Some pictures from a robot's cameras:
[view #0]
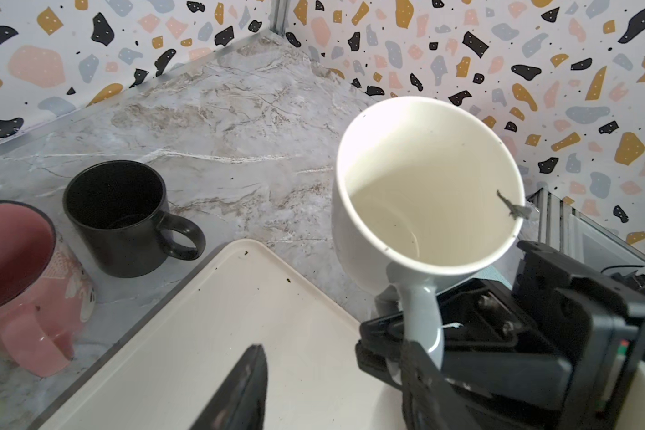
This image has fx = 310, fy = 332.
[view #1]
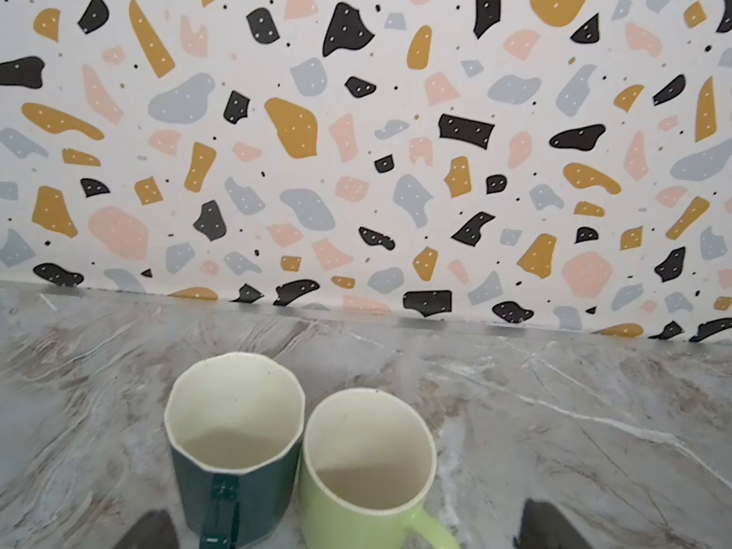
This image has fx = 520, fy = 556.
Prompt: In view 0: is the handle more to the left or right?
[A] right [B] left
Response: B

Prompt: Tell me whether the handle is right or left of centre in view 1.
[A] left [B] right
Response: A

